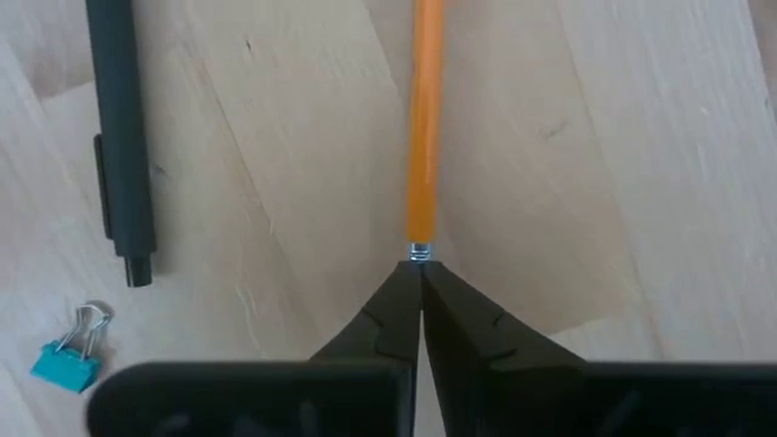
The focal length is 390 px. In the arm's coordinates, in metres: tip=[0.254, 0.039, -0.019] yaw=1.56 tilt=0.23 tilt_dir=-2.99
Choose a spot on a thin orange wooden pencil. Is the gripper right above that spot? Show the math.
Thin orange wooden pencil: at (417, 176)
Spot straight below the gripper: (428, 285)
Error right in the picture ≈ -0.003 m
Error up in the picture ≈ 0.030 m
Picture right, in the arm's axes = (cos(yaw), sin(yaw)) = (cos(1.56), sin(1.56)) = (0.011, 1.000)
Picture up, in the arm's axes = (-sin(yaw), cos(yaw)) = (-1.000, 0.011)
Move = error right × picture right + error up × picture up = -0.003 × (0.011, 1.000) + 0.030 × (-1.000, 0.011) = (-0.030, -0.003) m
Goal = tip + move = (0.254, 0.039) + (-0.030, -0.003) = (0.224, 0.036) m
Distance to move = √((-0.030)² + (-0.003)²) = 0.030 m
Lined up (within 0.02 m)? 0.030 ≥ 0.02, so no
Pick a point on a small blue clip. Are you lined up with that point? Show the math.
Small blue clip: at (66, 365)
Spot straight below the gripper: (428, 285)
Error right in the picture ≈ -0.101 m
Error up in the picture ≈ -0.023 m
Picture right, in the arm's axes = (cos(yaw), sin(yaw)) = (cos(1.56), sin(1.56)) = (0.011, 1.000)
Picture up, in the arm's axes = (-sin(yaw), cos(yaw)) = (-1.000, 0.011)
Move = error right × picture right + error up × picture up = -0.101 × (0.011, 1.000) + (-0.023) × (-1.000, 0.011) = (0.022, -0.101) m
Goal = tip + move = (0.254, 0.039) + (0.022, -0.101) = (0.276, -0.062) m
Distance to move = √(0.022² + (-0.101)²) = 0.103 m
Lined up (within 0.02 m)? 0.103 ≥ 0.02, so no
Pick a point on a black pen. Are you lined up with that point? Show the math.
Black pen: at (119, 140)
Spot straight below the gripper: (428, 285)
Error right in the picture ≈ -0.077 m
Error up in the picture ≈ 0.039 m
Picture right, in the arm's axes = (cos(yaw), sin(yaw)) = (cos(1.56), sin(1.56)) = (0.011, 1.000)
Picture up, in the arm's axes = (-sin(yaw), cos(yaw)) = (-1.000, 0.011)
Move = error right × picture right + error up × picture up = -0.077 × (0.011, 1.000) + 0.039 × (-1.000, 0.011) = (-0.040, -0.077) m
Goal = tip + move = (0.254, 0.039) + (-0.040, -0.077) = (0.214, -0.038) m
Distance to move = √((-0.040)² + (-0.077)²) = 0.087 m
Lined up (within 0.02 m)? 0.087 ≥ 0.02, so no
